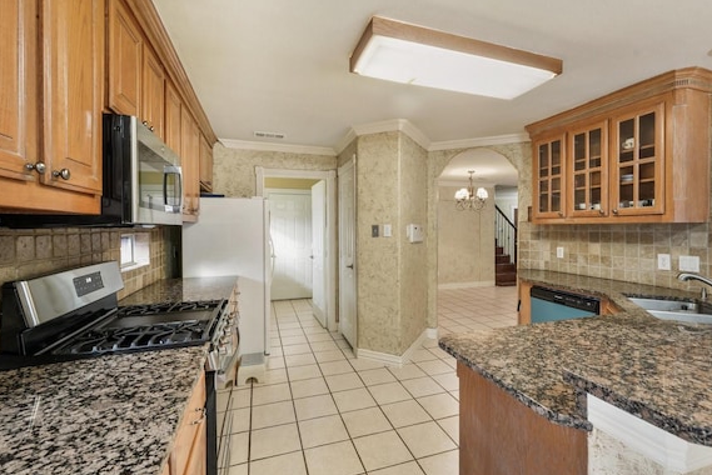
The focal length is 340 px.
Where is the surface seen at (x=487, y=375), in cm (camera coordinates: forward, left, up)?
(94, -38, -39)

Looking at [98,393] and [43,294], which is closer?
[98,393]

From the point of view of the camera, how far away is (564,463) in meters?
0.80

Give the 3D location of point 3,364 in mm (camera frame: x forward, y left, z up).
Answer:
(1121, 1107, -399)

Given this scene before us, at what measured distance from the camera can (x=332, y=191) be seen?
4105 millimetres

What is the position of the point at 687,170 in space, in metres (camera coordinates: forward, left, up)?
(2.02, -2.11, 0.43)

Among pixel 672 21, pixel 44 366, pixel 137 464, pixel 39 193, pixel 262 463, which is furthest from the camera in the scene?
pixel 262 463

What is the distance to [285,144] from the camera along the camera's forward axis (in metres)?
3.87

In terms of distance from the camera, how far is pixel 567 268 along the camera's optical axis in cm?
306

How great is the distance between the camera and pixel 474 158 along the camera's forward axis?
4.87 meters

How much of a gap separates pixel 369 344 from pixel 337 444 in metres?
1.24

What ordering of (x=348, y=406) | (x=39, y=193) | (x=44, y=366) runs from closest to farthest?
(x=39, y=193), (x=44, y=366), (x=348, y=406)

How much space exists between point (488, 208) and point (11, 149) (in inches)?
294

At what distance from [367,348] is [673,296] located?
2.39 metres

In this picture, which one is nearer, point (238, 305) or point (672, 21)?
point (672, 21)

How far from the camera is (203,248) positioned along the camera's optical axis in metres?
2.98

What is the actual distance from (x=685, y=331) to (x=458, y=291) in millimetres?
5829

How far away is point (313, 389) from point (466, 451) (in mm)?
1842

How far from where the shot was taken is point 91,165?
1.08m

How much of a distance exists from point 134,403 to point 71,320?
0.81 meters

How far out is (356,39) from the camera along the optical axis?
1.71 meters

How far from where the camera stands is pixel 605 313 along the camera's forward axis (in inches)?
85.5

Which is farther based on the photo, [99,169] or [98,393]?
[99,169]
